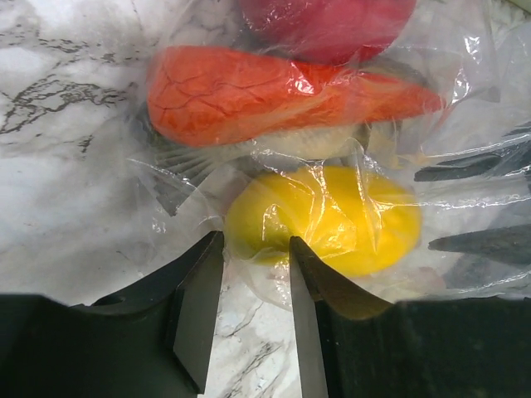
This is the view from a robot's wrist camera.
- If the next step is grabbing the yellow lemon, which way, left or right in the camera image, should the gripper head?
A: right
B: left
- A
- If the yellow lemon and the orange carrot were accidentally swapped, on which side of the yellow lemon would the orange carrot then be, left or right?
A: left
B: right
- B
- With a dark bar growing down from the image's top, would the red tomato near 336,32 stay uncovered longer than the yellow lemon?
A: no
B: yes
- A
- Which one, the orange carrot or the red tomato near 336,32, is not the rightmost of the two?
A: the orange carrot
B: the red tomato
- A
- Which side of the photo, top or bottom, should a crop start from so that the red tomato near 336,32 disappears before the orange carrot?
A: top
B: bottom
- A
